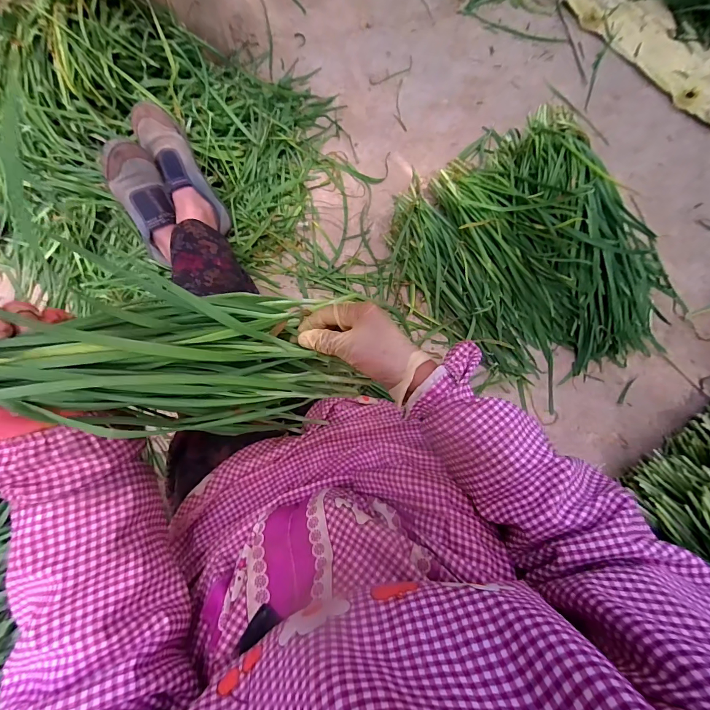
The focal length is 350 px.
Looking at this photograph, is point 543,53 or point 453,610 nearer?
point 453,610

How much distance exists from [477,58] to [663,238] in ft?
1.968

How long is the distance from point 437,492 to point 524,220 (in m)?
0.585

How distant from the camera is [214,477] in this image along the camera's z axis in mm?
397

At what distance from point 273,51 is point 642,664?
1.195 meters

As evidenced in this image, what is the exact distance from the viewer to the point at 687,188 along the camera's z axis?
77.1 cm

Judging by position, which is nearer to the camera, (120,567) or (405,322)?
(120,567)

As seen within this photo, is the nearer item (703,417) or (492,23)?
(703,417)

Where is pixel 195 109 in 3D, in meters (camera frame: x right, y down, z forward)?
(-0.302, -0.465, 0.665)

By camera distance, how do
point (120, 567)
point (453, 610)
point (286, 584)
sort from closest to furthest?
point (453, 610), point (120, 567), point (286, 584)

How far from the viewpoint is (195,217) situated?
0.620 m

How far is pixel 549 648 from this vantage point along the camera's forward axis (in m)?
0.173

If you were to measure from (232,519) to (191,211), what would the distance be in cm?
51.5

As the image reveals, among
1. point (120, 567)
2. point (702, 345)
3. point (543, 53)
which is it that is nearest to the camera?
point (120, 567)

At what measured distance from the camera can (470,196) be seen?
0.711 m

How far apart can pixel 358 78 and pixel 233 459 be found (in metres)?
0.923

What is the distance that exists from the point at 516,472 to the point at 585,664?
141 mm

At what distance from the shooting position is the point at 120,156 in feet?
1.895

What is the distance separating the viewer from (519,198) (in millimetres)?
687

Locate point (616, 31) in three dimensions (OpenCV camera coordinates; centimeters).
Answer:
(63.0, -77.9, 84.4)

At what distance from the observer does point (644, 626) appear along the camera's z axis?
0.191m

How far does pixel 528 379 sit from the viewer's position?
0.683m

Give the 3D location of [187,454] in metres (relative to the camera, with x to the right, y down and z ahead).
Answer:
(-0.204, 0.121, 0.428)
